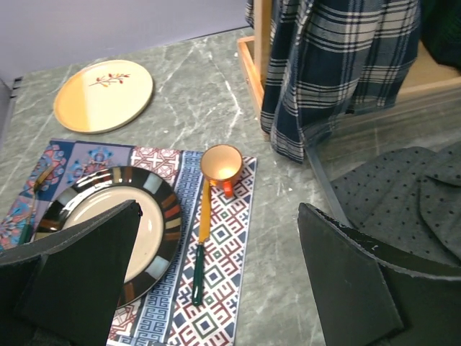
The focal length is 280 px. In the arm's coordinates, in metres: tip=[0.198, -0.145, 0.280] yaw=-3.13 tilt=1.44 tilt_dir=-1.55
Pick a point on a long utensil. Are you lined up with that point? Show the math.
Long utensil: pixel (205, 218)
Where the gripper would land if it went straight down: (233, 293)
Error right in the picture ~ -0.044 m
Error up in the picture ~ 0.109 m
Picture right, in the arm's axes = (cos(yaw), sin(yaw)) = (cos(-3.13), sin(-3.13)) = (-1.000, -0.012)
Picture up, in the arm's axes = (-sin(yaw), cos(yaw)) = (0.012, -1.000)
Move = error right * picture right + error up * picture up = -0.044 * (-1.000, -0.012) + 0.109 * (0.012, -1.000) = (0.045, -0.108) m
Goal = tip + move = (0.198, -0.145) + (0.045, -0.108) = (0.243, -0.253) m
Distance to move = sqrt(0.045**2 + (-0.108)**2) = 0.117 m
Lined up (within 0.02 m)? 0.117 >= 0.02, so no
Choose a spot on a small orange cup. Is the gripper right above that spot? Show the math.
Small orange cup: pixel (221, 162)
Where the gripper would land if it went straight down: (233, 293)
Error right in the picture ~ -0.018 m
Error up in the picture ~ 0.177 m
Picture right, in the arm's axes = (cos(yaw), sin(yaw)) = (cos(-3.13), sin(-3.13)) = (-1.000, -0.012)
Picture up, in the arm's axes = (-sin(yaw), cos(yaw)) = (0.012, -1.000)
Move = error right * picture right + error up * picture up = -0.018 * (-1.000, -0.012) + 0.177 * (0.012, -1.000) = (0.020, -0.177) m
Goal = tip + move = (0.198, -0.145) + (0.020, -0.177) = (0.218, -0.322) m
Distance to move = sqrt(0.020**2 + (-0.177)**2) = 0.178 m
Lined up (within 0.02 m)? 0.178 >= 0.02, so no
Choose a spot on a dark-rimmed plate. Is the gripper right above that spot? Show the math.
Dark-rimmed plate: pixel (106, 187)
Where the gripper would land if it went straight down: (233, 293)
Error right in the picture ~ -0.211 m
Error up in the picture ~ 0.159 m
Picture right, in the arm's axes = (cos(yaw), sin(yaw)) = (cos(-3.13), sin(-3.13)) = (-1.000, -0.012)
Picture up, in the arm's axes = (-sin(yaw), cos(yaw)) = (0.012, -1.000)
Move = error right * picture right + error up * picture up = -0.211 * (-1.000, -0.012) + 0.159 * (0.012, -1.000) = (0.213, -0.156) m
Goal = tip + move = (0.198, -0.145) + (0.213, -0.156) = (0.411, -0.301) m
Distance to move = sqrt(0.213**2 + (-0.156)**2) = 0.264 m
Lined up (within 0.02 m)? 0.264 >= 0.02, so no
